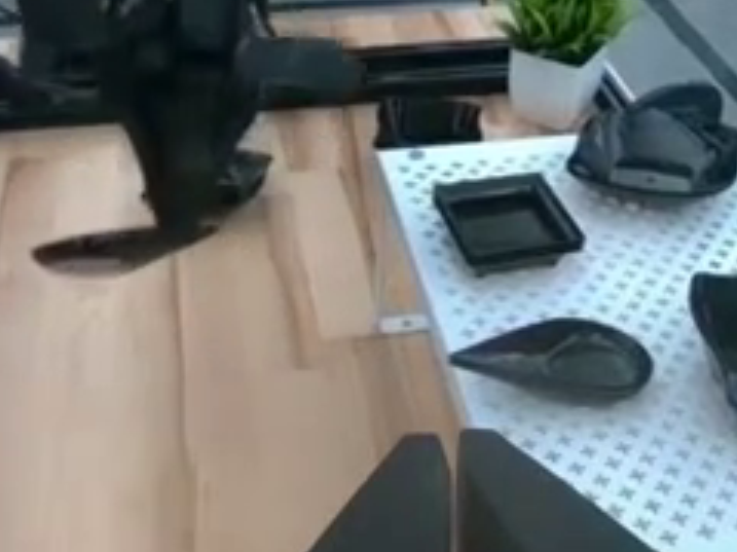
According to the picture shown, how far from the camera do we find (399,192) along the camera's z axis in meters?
0.573

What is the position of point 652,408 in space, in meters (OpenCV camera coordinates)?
(0.126, 0.059, 0.443)

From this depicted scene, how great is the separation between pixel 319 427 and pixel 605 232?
210 millimetres

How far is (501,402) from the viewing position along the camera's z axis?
44.7 centimetres

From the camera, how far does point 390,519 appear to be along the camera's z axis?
0.080 metres

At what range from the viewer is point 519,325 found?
484mm

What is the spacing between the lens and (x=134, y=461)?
1.945ft

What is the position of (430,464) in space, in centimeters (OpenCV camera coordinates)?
(0.6, 1.8, 9.3)

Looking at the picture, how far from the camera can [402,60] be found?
94.1cm

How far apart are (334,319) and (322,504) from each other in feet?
0.522

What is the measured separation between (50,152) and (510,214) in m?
0.464

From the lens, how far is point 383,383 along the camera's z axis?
0.645m

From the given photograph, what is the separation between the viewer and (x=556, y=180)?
1.911 feet

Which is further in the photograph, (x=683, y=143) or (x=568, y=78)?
(x=568, y=78)

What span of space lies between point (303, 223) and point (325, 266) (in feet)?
0.181

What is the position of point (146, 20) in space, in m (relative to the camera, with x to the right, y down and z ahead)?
(-0.093, -0.107, 0.418)

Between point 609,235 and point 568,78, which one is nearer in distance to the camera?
point 609,235

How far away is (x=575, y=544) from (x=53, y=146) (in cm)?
83.6

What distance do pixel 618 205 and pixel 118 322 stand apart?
343 millimetres

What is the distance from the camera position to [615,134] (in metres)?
0.576
